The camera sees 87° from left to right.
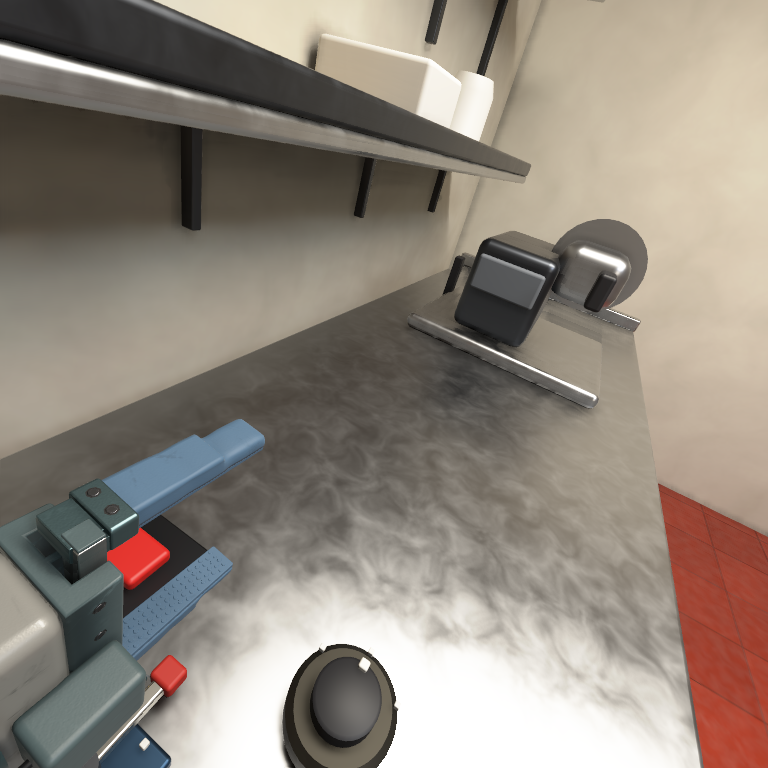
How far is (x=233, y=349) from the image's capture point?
3.675 feet

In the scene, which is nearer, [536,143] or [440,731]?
[440,731]

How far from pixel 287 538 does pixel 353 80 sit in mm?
922

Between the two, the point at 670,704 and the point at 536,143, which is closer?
the point at 670,704

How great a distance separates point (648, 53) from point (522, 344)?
170.0 cm

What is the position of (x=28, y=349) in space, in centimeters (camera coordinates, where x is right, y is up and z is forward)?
(-59.0, 5.7, 66.6)

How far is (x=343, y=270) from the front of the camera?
1.46m

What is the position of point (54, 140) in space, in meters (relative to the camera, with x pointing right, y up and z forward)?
(-0.471, 0.348, 0.572)

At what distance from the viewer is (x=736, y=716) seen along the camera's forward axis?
142.9 cm

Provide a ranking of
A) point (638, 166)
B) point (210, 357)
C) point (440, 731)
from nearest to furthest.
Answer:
point (440, 731), point (210, 357), point (638, 166)

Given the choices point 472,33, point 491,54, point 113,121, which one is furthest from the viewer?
point 491,54

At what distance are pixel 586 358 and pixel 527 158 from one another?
1.48 meters

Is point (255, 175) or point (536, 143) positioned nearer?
point (255, 175)

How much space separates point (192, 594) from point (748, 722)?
212.3 cm

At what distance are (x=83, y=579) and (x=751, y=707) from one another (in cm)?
226.5

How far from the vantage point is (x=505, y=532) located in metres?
0.66

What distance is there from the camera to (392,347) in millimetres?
1123

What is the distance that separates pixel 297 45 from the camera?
854 mm

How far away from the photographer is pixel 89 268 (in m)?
0.69

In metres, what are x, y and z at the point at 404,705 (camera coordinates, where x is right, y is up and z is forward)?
(0.022, -0.341, 0.425)

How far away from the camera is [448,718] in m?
0.43

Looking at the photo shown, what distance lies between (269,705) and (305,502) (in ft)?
0.83

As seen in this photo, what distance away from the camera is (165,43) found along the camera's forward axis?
1.040ft
